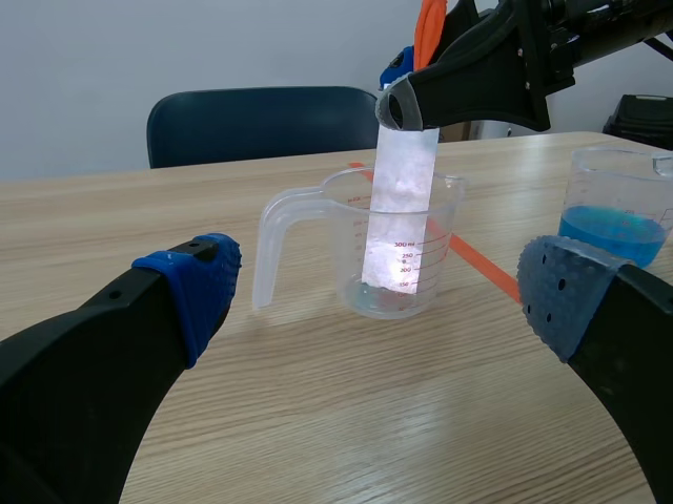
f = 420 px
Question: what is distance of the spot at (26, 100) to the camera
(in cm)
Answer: Approx. 82.0 centimetres

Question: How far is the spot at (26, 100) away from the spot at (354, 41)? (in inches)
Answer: Approx. 49.2 inches

